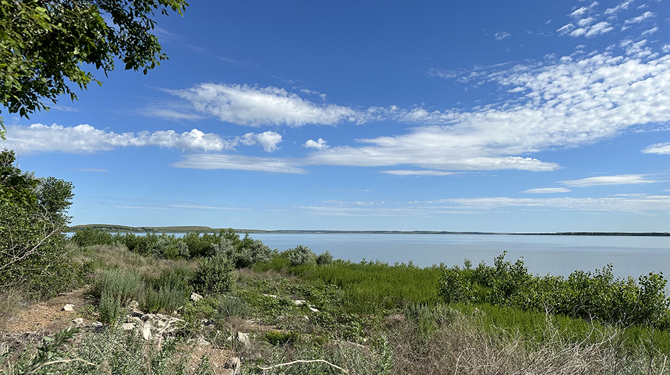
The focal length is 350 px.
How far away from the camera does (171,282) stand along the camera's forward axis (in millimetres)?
8602

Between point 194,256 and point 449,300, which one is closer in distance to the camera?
point 449,300

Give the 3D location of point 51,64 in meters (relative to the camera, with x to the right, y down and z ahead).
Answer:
(-3.29, -1.43, 4.07)

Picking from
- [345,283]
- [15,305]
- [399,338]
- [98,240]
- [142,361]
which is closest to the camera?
[142,361]

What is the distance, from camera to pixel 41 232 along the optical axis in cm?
720

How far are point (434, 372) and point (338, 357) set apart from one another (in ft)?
3.57

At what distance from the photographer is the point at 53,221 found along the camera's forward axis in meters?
7.96

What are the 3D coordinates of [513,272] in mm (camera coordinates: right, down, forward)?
(4700, 2231, 9219)

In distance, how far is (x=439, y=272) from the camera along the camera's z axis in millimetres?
13969

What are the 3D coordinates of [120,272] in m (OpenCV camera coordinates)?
(-4.70, 1.86, 7.69)

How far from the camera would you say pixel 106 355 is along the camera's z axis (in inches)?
99.5

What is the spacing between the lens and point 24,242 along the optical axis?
262 inches

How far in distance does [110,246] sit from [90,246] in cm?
257

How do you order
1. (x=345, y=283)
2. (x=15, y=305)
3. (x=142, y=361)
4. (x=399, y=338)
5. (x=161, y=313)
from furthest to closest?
(x=345, y=283) > (x=161, y=313) > (x=15, y=305) > (x=399, y=338) > (x=142, y=361)

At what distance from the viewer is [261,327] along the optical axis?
6.65m

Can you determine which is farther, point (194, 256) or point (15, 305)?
point (194, 256)

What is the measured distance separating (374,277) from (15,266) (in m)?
9.78

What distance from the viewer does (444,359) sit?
3.71 metres

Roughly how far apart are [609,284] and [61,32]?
11270 mm

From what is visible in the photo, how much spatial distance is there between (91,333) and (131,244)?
15848mm

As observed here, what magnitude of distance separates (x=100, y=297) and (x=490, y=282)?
9.50 m

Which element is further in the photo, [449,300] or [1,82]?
[449,300]

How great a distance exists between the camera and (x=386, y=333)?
5867 millimetres
